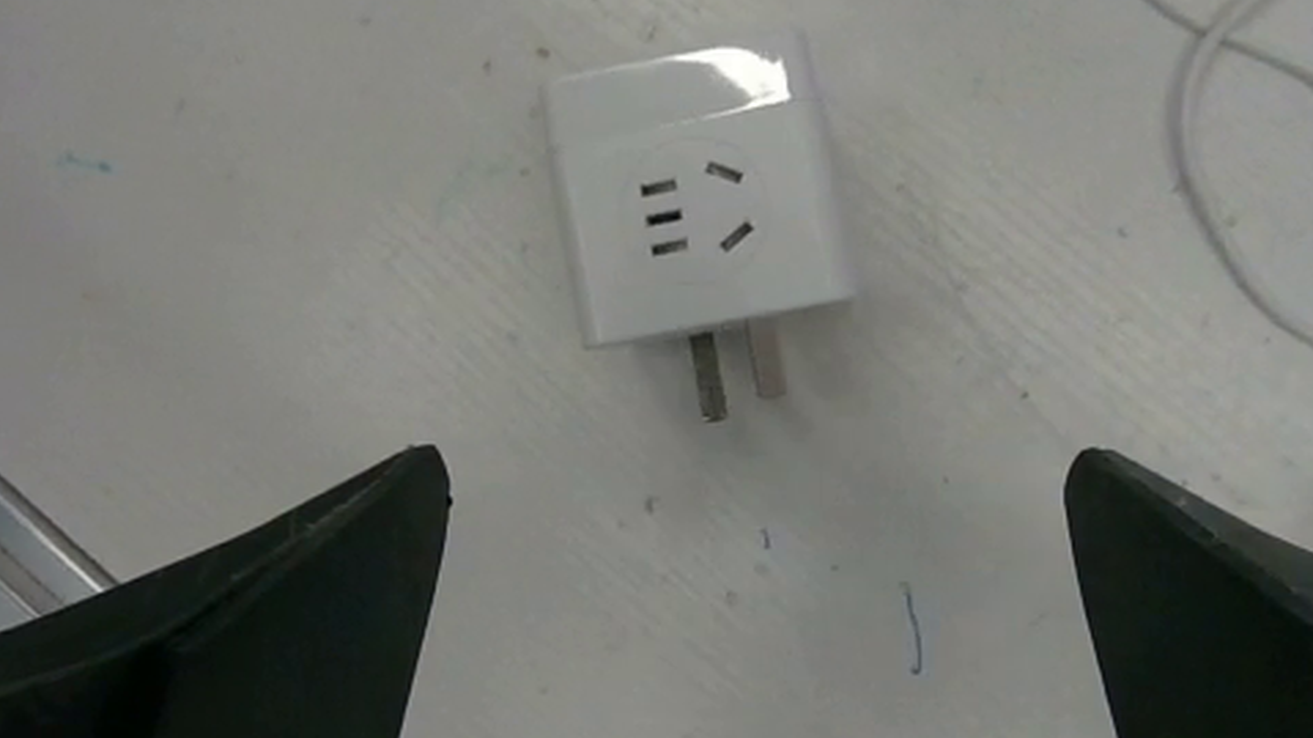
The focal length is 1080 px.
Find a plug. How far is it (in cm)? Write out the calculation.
Location: (692, 157)
Edge pixels: (571, 260), (837, 210)
Size in the image = sqrt((837 - 571)^2 + (260 - 210)^2) = 271 px
Real size ≈ 5.6 cm
Depth = focal length * real size / size in the image = 1080 * 5.6 / 271 = 22.3 cm
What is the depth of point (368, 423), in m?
0.289
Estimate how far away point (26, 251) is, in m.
0.296
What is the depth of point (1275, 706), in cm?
8.9
